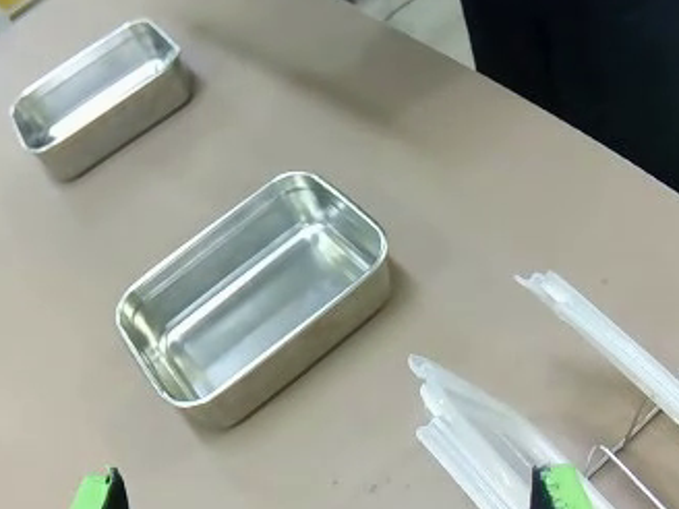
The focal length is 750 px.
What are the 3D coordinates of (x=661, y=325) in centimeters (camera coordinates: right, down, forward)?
(20.0, 4.3, 43.9)

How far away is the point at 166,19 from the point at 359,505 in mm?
704

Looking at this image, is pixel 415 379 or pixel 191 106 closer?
pixel 415 379

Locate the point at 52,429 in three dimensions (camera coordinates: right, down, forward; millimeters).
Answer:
(-238, 147, 588)

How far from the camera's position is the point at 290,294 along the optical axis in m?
0.57

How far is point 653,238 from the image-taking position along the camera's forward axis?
0.48 m

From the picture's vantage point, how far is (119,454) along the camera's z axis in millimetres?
545

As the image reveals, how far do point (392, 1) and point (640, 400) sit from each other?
2.04 m

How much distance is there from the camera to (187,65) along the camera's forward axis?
0.84 metres

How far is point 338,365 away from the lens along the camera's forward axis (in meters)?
0.52

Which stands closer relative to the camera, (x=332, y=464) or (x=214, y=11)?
(x=332, y=464)

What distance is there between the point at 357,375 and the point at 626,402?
0.18 m

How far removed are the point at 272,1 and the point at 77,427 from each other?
0.53 m

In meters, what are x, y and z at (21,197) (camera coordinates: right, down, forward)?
(-0.367, -0.067, 0.822)

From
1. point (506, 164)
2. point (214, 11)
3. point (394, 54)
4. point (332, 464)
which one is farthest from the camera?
point (214, 11)

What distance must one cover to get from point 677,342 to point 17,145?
0.80 meters

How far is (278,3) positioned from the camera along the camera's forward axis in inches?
33.04

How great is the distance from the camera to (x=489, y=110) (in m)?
0.60

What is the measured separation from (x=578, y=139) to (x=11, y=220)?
0.61 m

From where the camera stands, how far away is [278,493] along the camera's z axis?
1.556 feet

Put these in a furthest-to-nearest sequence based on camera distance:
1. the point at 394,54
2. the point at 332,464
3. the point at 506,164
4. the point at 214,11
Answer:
the point at 214,11, the point at 394,54, the point at 506,164, the point at 332,464

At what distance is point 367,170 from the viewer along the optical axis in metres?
0.62

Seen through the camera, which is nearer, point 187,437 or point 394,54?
point 187,437
